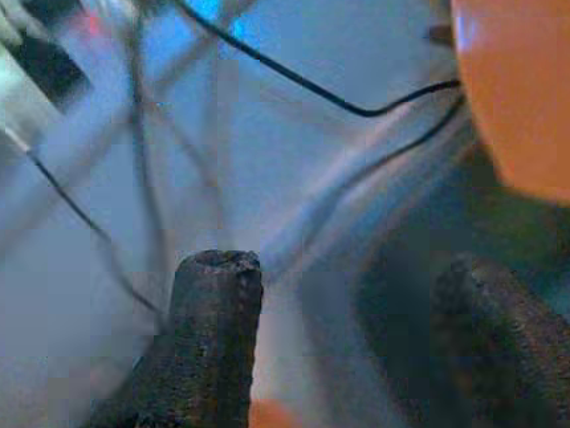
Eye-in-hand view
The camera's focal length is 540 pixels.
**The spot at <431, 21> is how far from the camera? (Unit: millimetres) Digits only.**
493

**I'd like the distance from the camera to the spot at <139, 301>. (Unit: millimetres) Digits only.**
509

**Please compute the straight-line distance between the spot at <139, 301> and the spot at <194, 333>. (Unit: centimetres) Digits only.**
46.0

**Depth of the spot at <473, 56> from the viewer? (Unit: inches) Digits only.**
11.2

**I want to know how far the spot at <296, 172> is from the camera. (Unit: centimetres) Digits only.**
51.4

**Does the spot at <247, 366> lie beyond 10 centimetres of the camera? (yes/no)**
no

